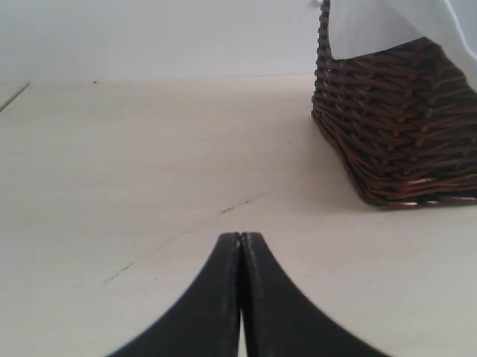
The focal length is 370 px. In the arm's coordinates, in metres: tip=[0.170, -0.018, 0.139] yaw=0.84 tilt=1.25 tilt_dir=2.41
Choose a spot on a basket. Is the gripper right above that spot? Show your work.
Basket: pixel (402, 126)
Spot straight below the gripper: below the picture
Error right in the picture ~ 0.153 m
Error up in the picture ~ 0.215 m
Picture right, in the arm's axes = (cos(yaw), sin(yaw)) = (cos(0.84), sin(0.84)) = (0.667, 0.745)
Picture up, in the arm's axes = (-sin(yaw), cos(yaw)) = (-0.745, 0.667)
Move = error right * picture right + error up * picture up = 0.153 * (0.667, 0.745) + 0.215 * (-0.745, 0.667) = (-0.058, 0.257) m
Goal = tip + move = (0.170, -0.018) + (-0.058, 0.257) = (0.112, 0.239) m
Length of the move = sqrt((-0.058)**2 + 0.257**2) = 0.263 m
Lined up (within 0.02 m)? 0.263 >= 0.02, so no
